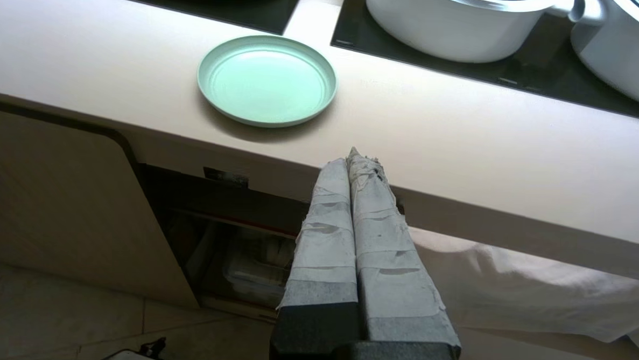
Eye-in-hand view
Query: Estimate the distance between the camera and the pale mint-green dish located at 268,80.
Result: roughly 54.2 centimeters
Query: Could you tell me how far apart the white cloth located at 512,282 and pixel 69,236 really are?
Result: roughly 102.1 centimeters
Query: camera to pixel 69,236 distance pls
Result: roughly 82.3 centimeters
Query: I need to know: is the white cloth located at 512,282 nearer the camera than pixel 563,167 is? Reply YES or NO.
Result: NO
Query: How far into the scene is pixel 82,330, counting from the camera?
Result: roughly 113.7 centimeters
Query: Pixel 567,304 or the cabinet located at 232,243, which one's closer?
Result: pixel 567,304
